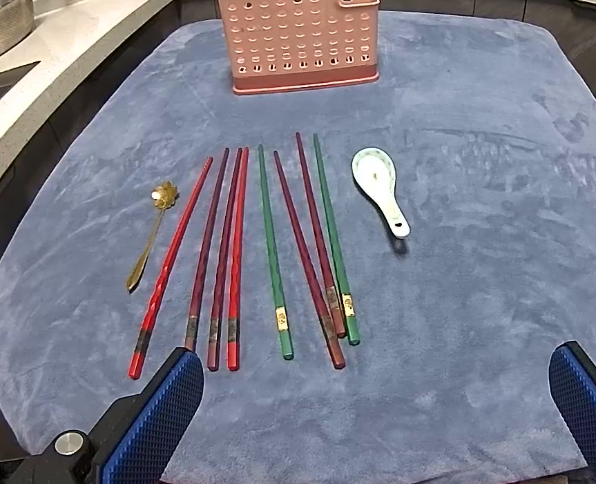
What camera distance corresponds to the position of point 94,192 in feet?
1.452

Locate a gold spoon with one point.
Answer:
(152,231)

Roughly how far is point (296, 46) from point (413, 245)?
0.285 metres

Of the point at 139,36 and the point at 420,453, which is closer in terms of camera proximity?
the point at 420,453

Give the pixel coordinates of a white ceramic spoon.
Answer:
(380, 190)

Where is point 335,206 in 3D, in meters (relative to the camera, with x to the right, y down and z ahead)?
(0.033, -0.032, 0.377)

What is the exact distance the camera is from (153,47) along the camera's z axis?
0.812 meters

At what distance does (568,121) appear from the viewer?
0.418 m

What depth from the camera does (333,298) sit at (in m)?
0.312

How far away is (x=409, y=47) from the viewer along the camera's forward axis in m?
0.562

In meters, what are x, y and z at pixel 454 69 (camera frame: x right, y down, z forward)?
(0.203, -0.233, 0.512)

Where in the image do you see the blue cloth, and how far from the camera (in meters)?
(514, 252), 0.315 meters

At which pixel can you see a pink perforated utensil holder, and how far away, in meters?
[300,34], 0.456 meters

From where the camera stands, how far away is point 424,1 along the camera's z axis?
0.803 meters

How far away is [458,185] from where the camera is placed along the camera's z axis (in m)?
0.373

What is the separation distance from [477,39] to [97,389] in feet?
2.195

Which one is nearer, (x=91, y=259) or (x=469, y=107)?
(x=91, y=259)

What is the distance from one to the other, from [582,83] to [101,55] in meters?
0.763

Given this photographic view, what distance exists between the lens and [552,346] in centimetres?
25.9

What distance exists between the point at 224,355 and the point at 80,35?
2.233 ft

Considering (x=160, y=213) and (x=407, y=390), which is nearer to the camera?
(x=407, y=390)
